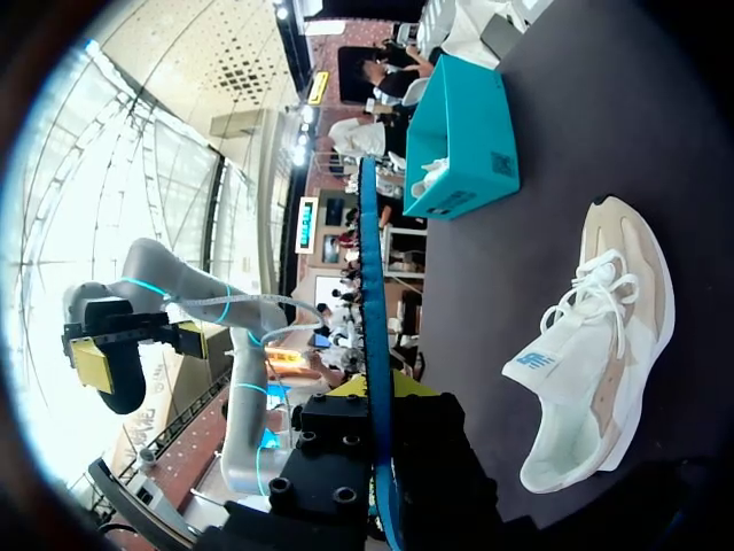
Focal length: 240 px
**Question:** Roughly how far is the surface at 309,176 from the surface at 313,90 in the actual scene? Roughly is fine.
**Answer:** 256 centimetres

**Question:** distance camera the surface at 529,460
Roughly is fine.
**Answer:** 15 centimetres

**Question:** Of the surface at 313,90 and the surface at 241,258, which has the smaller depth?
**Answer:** the surface at 313,90

